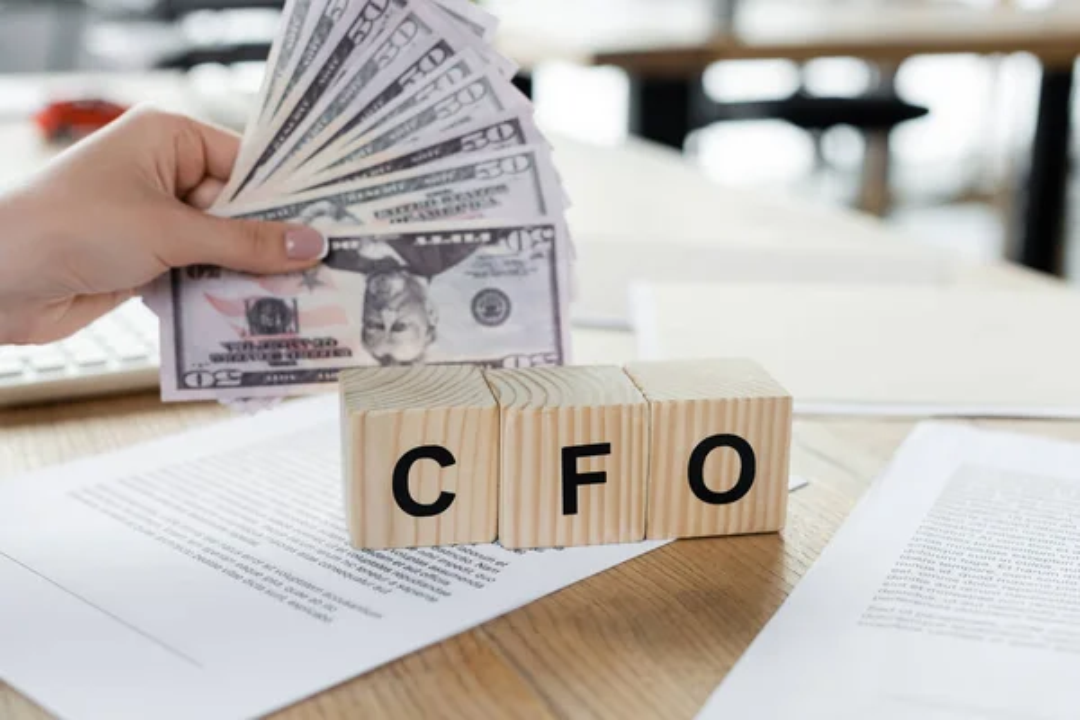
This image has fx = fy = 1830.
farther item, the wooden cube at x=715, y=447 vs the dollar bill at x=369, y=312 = dollar bill
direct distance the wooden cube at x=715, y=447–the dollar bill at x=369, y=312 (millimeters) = 164
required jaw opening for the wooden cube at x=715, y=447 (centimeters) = 4.7
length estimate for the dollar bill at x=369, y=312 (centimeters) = 15.5
